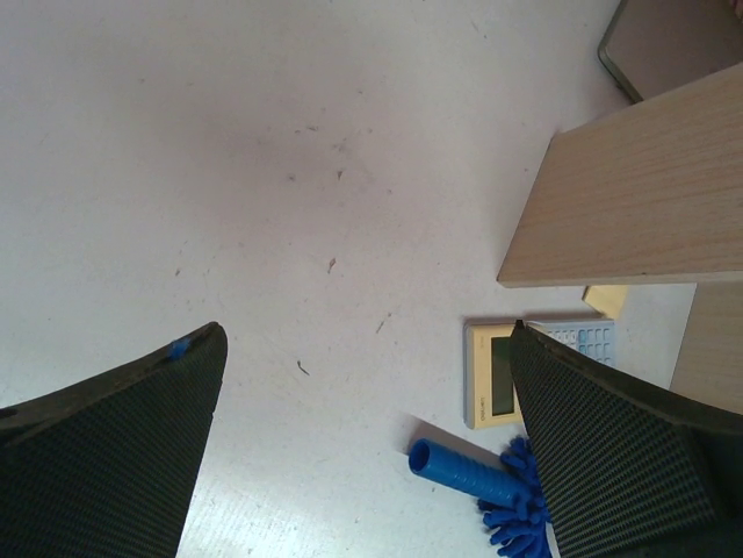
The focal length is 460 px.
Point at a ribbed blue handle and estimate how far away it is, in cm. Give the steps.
Pixel: (432, 462)
Edges: (463, 491), (475, 462)
Size in the image = √((475 - 463)² + (491 - 462)²) = 31 px
Actual size ≈ 2.1 cm
Distance = focal length × actual size / size in the image = 460 × 2.1 / 31 = 31.2 cm
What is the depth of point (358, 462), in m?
0.312
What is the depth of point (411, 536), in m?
0.328
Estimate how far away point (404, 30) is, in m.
0.343
